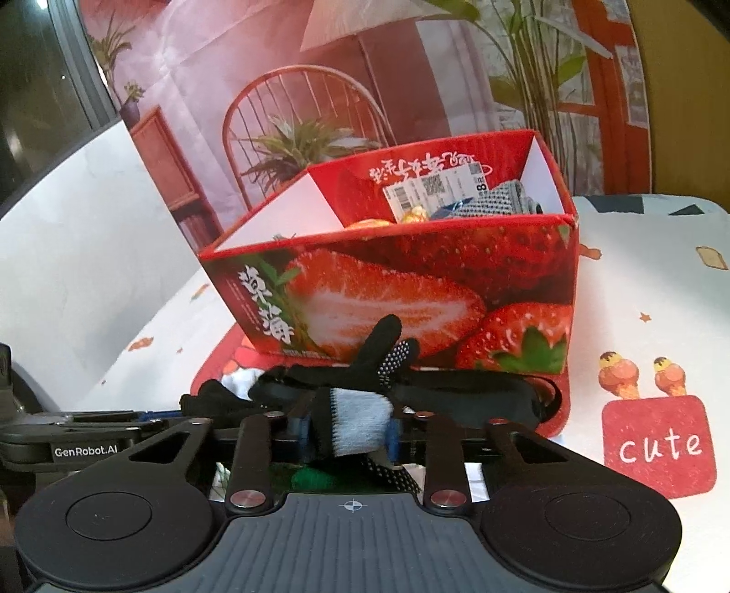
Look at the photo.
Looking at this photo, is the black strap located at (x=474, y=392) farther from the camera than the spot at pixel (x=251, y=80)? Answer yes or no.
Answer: No
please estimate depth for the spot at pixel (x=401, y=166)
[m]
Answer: Looks like 0.396m.
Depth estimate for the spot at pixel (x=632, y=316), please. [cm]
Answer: Around 23.0cm.
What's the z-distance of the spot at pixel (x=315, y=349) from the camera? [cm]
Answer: 32.5cm or so.
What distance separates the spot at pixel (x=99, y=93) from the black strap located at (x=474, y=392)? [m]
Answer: I'd say 1.607m.
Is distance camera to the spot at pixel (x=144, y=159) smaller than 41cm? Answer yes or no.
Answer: No
